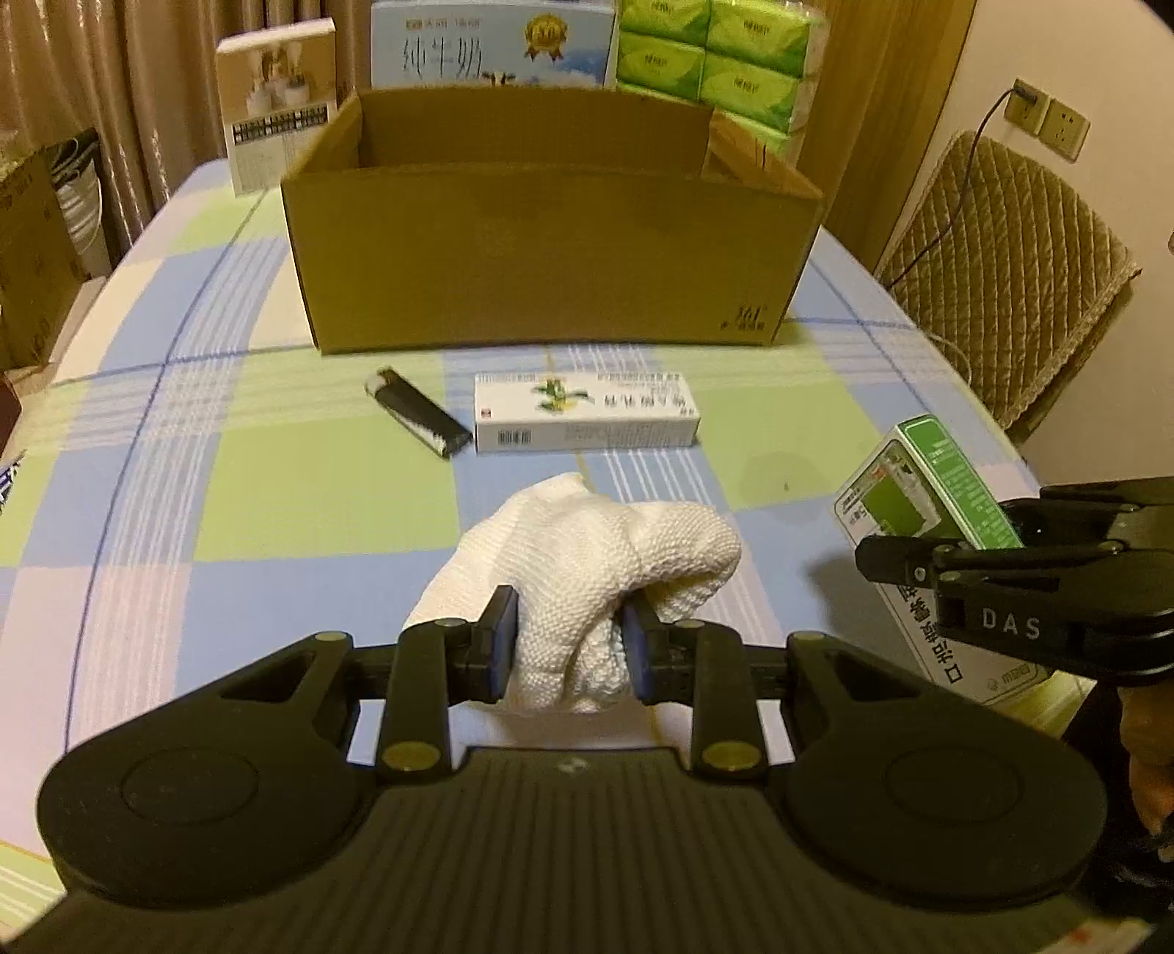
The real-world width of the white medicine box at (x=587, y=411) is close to 4.5 cm.
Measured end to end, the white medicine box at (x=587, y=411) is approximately 12.5 cm.
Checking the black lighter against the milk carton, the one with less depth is the black lighter.
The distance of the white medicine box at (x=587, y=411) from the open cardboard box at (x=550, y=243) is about 10.4 cm.
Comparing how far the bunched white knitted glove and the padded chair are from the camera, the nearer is the bunched white knitted glove.
